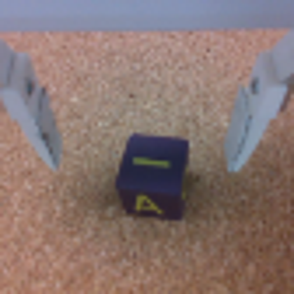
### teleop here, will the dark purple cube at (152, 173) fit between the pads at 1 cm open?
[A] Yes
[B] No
[B]

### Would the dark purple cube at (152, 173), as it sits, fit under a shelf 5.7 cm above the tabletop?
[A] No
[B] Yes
[B]

